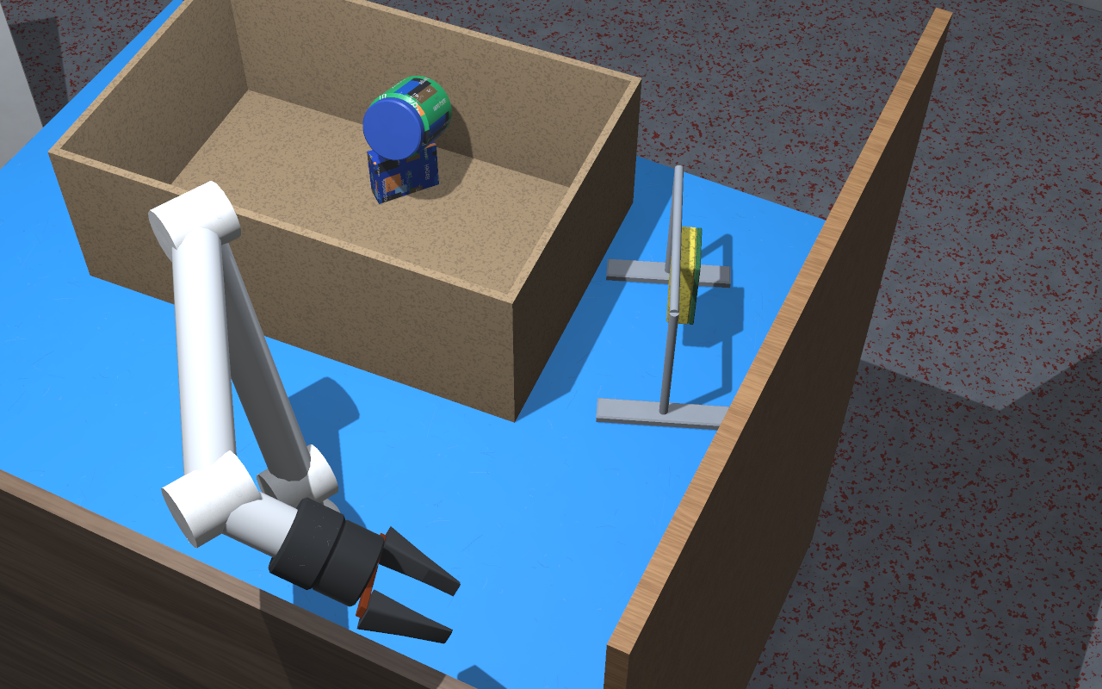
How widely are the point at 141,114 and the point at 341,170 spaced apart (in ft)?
0.923

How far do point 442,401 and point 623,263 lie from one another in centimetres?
31.4

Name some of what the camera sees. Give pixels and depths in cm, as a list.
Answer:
- box (402, 174): 202.5 cm

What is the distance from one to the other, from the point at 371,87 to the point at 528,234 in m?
0.306

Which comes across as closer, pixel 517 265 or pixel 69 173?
pixel 69 173

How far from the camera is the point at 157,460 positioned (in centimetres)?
178.7

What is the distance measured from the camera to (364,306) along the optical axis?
1770 mm

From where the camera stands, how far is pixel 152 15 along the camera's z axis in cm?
347.8

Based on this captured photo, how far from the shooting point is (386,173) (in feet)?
6.596

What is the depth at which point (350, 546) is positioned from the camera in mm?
1314

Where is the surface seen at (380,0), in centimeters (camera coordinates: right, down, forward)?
(-39.4, -79.6, 351.7)

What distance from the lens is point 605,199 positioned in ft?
6.251

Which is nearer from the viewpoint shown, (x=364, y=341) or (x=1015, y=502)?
(x=364, y=341)

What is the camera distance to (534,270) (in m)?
1.694

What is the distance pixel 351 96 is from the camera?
2.110 metres

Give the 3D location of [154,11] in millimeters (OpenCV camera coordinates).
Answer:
(-909, -763, 3486)

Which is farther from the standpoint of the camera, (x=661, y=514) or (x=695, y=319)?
(x=695, y=319)

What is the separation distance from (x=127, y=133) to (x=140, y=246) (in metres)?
0.163
